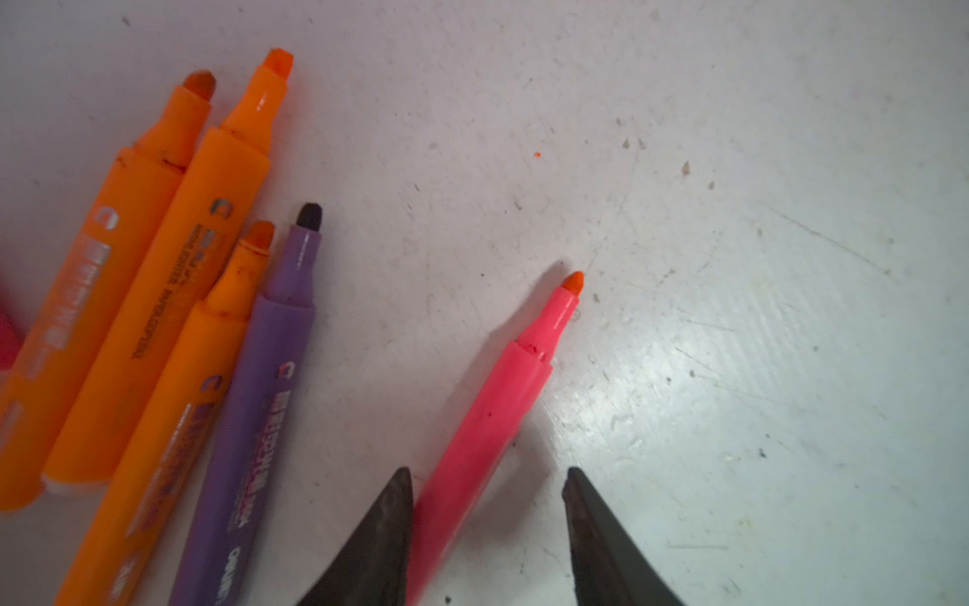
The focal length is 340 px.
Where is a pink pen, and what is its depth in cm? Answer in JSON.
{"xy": [520, 375], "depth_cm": 9.7}
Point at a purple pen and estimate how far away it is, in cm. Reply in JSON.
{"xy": [230, 508], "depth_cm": 9.0}
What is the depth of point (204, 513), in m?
0.090
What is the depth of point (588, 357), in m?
0.106
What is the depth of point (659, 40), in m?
0.104
